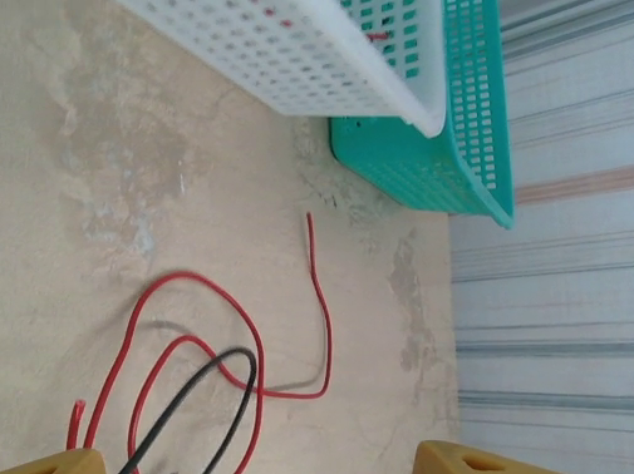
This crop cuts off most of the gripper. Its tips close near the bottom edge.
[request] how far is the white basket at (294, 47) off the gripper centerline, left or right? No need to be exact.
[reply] 2 cm right
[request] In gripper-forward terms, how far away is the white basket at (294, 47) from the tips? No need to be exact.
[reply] about 19 cm
